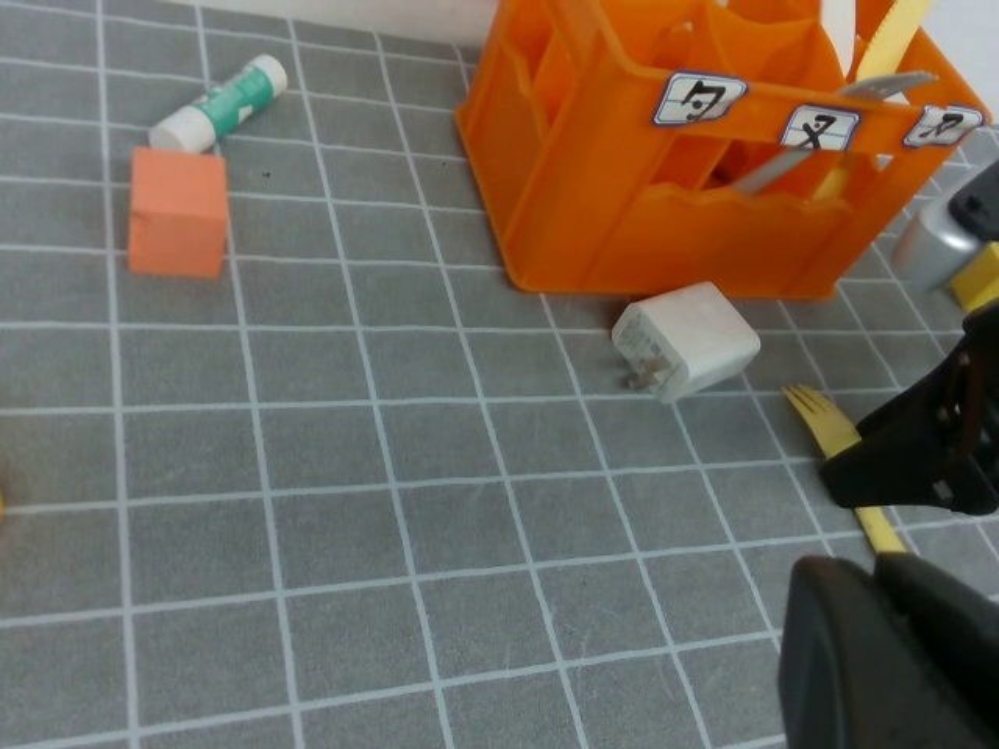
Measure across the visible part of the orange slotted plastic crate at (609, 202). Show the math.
Real size ≈ 22.8 cm
Edges: (465, 149), (952, 149)
Size in the image = 952 − 465 = 487 px
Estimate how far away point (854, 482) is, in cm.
41.4
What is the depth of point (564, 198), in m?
0.39
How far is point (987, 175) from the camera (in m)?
0.35
